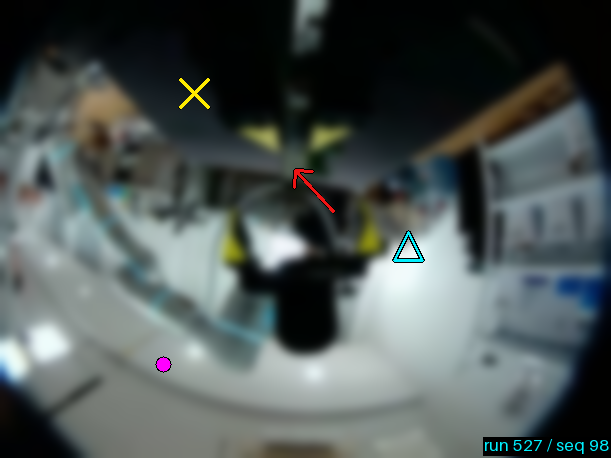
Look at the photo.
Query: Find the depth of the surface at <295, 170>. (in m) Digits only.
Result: 0.11
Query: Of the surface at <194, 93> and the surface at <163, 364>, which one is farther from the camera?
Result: surface at <163, 364>
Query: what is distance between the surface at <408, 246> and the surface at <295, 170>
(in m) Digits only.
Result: 2.94
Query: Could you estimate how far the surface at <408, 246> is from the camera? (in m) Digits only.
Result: 2.55
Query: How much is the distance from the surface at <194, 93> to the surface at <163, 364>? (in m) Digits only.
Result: 2.38
